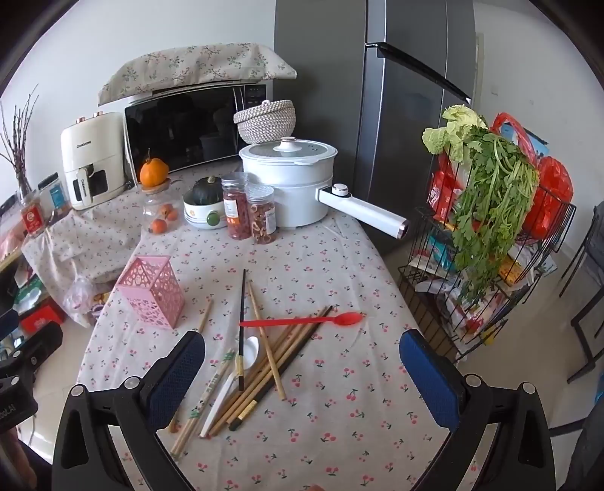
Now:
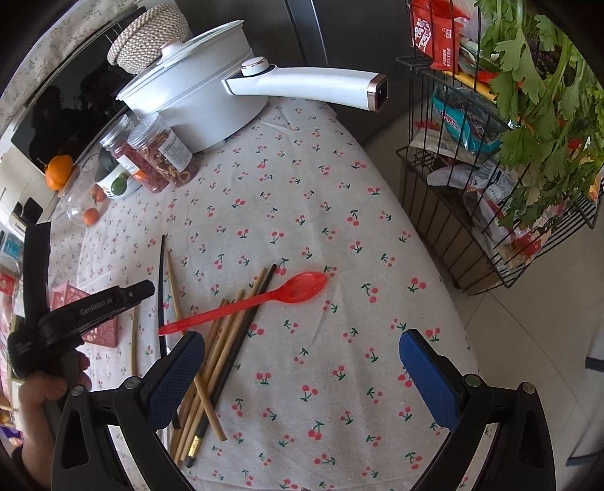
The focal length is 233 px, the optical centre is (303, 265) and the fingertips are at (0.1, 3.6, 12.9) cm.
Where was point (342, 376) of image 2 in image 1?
[368, 365]
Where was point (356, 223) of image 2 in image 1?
[378, 295]
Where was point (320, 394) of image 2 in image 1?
[355, 373]
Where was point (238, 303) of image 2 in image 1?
[307, 319]
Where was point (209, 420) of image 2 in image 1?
[276, 383]
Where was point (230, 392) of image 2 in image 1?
[292, 370]
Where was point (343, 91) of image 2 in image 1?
[384, 223]
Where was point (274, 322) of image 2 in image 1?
[329, 334]
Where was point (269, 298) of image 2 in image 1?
[328, 320]
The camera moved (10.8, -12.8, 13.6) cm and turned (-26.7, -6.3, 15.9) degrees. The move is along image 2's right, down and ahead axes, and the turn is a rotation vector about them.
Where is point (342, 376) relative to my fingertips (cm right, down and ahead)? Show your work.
Match in image 1: (368, 365)
Lens distortion: small
Corrected for the turn = (368, 365) rotated by (26.7, 6.3, -15.9) degrees = (401, 229)
Shift in y = 229 - 376 = -147 px
Pixels from centre = 229 - 265 = -36 px
Depth = (focal length · move down - pixels from centre · move ahead) / shift = (233 · (-12.8) - (-36) · 13.6) / (-147) = (-2982.4 - (-489.6)) / (-147) = -2492.8 / (-147) = 17.0 cm
Right of the camera ≈ 3.0 cm
Down from the camera ≈ 8.9 cm
From the fingertips = (right, down, depth) - fingertips = (3.0, 8.9, 17.0) - (0.1, 3.6, 12.9) = (2.9, 5.3, 4.1) cm
Between the fingers? no
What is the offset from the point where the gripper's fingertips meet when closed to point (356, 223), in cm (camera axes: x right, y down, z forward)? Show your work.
Match in image 1: (378, 295)
Lens distortion: small
Corrected for the turn = (378, 295) rotated by (26.7, 6.3, -15.9) degrees = (404, 154)
Shift in y = 154 - 223 = -69 px
Pixels from centre = 154 - 265 = -111 px
Depth = (focal length · move down - pixels from centre · move ahead) / shift = (233 · (-12.8) - (-111) · 13.6) / (-69) = (-2982.4 - (-1509.6)) / (-69) = -1472.8 / (-69) = 21.3 cm
Right of the camera ≈ 4.9 cm
Down from the camera ≈ -4.0 cm
From the fingertips = (right, down, depth) - fingertips = (4.9, -4.0, 21.3) - (0.1, 3.6, 12.9) = (4.8, -7.6, 8.4) cm
Between the fingers? no
